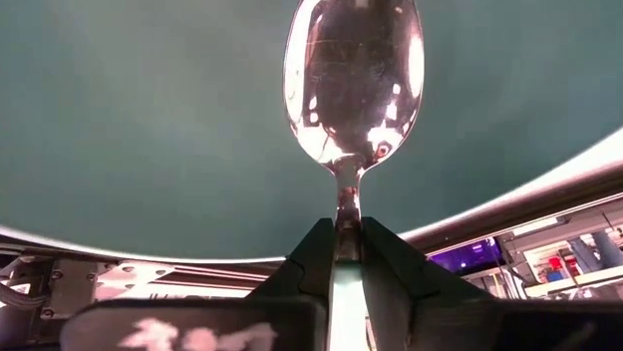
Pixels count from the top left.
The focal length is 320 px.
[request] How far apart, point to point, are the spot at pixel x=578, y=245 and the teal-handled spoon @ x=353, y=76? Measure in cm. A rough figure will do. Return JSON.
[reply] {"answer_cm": 305}
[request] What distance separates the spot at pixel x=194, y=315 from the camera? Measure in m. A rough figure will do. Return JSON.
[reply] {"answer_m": 0.03}
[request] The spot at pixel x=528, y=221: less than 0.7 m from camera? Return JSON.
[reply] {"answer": true}
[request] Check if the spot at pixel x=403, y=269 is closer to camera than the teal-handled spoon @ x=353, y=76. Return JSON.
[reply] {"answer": true}
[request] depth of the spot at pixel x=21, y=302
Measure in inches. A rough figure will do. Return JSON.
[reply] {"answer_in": 9}
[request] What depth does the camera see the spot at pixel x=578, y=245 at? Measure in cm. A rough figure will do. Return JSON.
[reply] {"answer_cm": 235}
